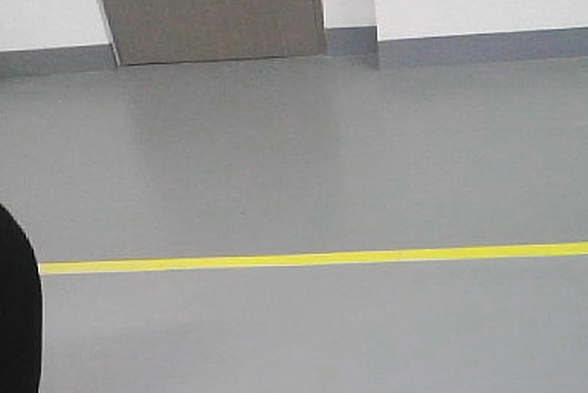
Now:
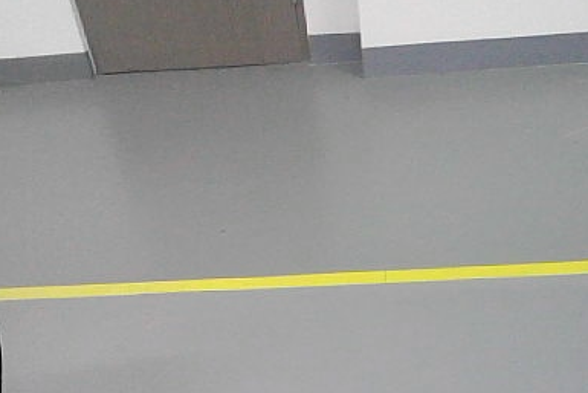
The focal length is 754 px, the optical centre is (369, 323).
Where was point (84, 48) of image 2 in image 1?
[108, 40]
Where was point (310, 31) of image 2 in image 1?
[327, 24]
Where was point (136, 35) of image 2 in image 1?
[157, 28]
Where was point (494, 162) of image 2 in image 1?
[504, 150]
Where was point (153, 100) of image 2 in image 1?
[173, 90]
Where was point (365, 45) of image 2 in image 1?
[381, 38]
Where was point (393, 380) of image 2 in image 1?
[405, 350]
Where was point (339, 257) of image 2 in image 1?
[354, 238]
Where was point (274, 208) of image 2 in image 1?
[291, 192]
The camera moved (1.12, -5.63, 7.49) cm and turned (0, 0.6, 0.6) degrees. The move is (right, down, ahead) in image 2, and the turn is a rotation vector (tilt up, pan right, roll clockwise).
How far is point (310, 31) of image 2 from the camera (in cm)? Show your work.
In image 1: (327, 24)
Lens distortion: small
Without the rotation = (327, 24) rotated by (0, -0.6, -0.6) degrees = (316, 24)
Shift in y = 24 − 31 = -7 px, too small to triangulate
Depth by eye ≈ 303.7 cm
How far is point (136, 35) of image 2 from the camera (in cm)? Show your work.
In image 1: (157, 28)
Lens distortion: small
Without the rotation = (157, 28) rotated by (0, -0.6, -0.6) degrees = (145, 29)
Shift in x = 145 − 136 = 9 px, too small to triangulate
Depth by eye ≈ 310.9 cm
